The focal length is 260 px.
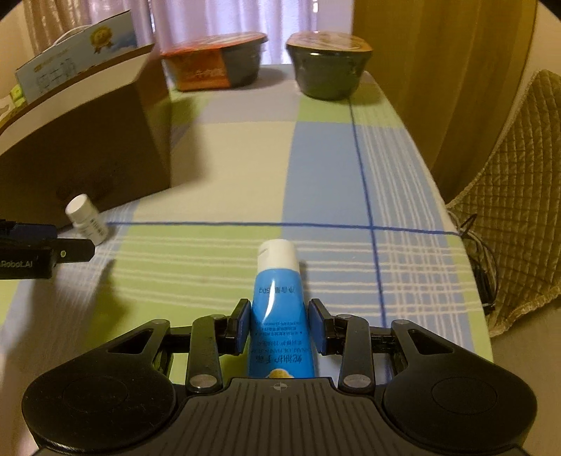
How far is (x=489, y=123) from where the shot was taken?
507 millimetres

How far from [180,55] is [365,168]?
0.35 meters

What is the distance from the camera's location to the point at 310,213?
21.9cm

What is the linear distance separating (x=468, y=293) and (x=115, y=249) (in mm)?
304

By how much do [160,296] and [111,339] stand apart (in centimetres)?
5.3

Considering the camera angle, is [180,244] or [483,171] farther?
[483,171]

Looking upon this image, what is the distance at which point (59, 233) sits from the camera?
0.22m

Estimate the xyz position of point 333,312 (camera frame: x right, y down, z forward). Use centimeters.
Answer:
(3.6, 4.6, 16.8)

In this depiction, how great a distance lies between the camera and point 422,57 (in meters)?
0.41

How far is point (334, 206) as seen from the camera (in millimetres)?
223

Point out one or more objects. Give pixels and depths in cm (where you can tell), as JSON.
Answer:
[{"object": "tabletop", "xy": [245, 168], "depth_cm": 25.6}, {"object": "blue tube", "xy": [279, 309], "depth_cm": 12.5}, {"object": "carton", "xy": [75, 53]}]

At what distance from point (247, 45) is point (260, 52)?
1.57 inches

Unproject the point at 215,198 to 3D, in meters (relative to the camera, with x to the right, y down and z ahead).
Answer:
(-0.059, -0.041, 0.234)

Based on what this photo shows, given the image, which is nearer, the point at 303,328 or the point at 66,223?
the point at 303,328

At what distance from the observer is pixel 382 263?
18.8 centimetres

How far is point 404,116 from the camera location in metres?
0.55

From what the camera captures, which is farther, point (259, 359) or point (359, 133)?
point (359, 133)

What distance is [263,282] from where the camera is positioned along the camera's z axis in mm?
136
